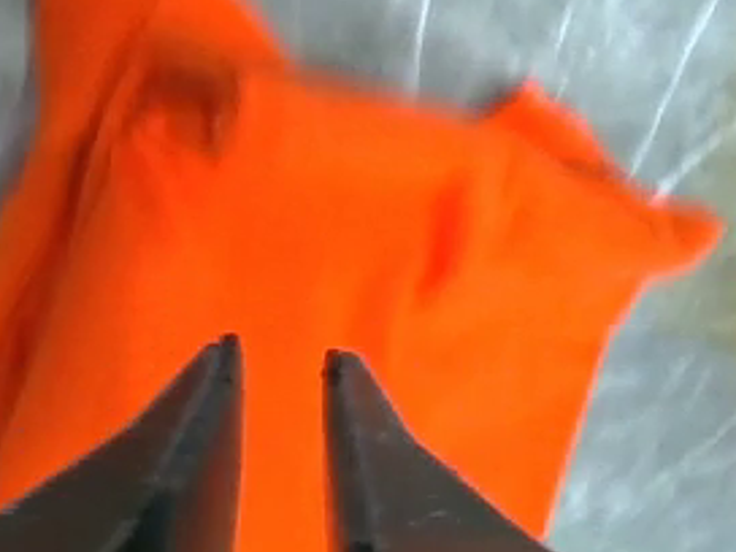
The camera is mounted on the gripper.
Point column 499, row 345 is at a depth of 334 millimeters.
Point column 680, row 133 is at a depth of 414 millimeters.
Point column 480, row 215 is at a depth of 291 millimeters.
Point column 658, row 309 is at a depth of 457 millimeters.
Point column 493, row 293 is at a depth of 317 millimeters.
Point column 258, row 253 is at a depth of 258 millimeters.
